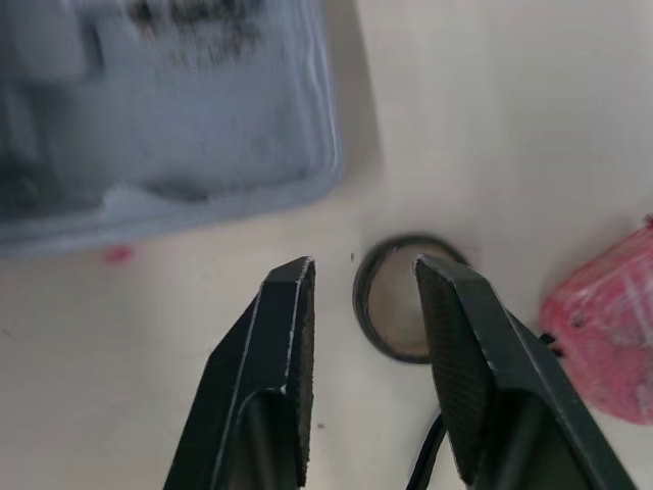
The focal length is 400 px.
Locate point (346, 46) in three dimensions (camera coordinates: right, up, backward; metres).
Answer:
(0.006, 0.067, -0.135)

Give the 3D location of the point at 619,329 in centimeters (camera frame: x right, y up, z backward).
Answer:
(10.0, -2.9, -13.6)

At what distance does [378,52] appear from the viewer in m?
0.136

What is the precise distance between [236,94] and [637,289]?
0.503 feet

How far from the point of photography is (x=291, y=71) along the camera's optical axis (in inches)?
4.83

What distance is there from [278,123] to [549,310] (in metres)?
0.113

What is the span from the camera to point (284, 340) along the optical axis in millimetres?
65

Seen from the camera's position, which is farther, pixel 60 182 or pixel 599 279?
pixel 599 279

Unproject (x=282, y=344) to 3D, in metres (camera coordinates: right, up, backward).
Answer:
(-0.007, -0.016, -0.064)

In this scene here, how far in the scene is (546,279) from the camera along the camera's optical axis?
0.142m

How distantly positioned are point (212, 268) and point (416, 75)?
0.311ft

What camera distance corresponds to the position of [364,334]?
129 mm

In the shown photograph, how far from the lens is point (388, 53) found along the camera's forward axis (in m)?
0.136

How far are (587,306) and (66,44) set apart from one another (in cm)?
18.8

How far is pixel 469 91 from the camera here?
141 millimetres

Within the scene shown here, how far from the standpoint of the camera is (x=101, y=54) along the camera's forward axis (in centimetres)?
12.0

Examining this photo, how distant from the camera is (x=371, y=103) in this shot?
136 mm

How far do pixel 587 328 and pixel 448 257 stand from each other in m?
0.053

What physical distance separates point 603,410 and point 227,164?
0.153 meters
